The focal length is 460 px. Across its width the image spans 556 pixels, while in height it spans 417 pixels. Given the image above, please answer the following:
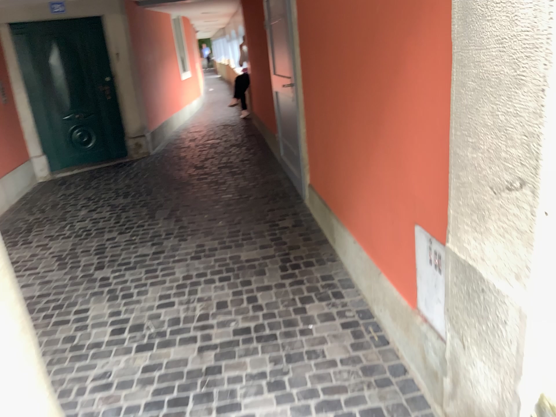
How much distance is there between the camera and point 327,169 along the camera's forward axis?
9.79 ft

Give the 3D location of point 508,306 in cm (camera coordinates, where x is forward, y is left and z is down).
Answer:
(120, -61, 25)

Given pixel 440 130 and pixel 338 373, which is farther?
pixel 338 373

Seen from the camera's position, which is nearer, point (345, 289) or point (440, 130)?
point (440, 130)

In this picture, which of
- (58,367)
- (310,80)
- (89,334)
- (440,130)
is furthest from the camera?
(310,80)

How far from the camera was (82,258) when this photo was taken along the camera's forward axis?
140 inches

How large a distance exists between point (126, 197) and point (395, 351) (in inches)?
140

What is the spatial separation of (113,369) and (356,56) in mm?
1910

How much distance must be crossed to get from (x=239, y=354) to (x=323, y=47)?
1.75m

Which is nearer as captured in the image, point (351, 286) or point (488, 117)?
point (488, 117)

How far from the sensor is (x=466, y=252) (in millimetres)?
1352

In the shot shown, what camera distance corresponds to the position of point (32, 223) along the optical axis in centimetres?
443

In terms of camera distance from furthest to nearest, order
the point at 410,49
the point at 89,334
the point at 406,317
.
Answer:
the point at 89,334
the point at 406,317
the point at 410,49

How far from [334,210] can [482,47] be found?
6.14ft

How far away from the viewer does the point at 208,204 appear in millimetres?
4414

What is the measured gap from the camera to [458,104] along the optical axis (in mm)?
1269

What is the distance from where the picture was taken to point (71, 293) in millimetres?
3039

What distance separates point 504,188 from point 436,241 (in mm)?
500

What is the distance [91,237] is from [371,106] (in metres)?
2.84

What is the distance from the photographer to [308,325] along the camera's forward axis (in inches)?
97.2

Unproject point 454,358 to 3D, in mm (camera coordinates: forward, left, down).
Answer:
(1530, -597, 494)

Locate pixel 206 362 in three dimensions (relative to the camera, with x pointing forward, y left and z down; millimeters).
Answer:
(2268, 327, 754)

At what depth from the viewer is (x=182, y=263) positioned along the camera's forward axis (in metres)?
3.31
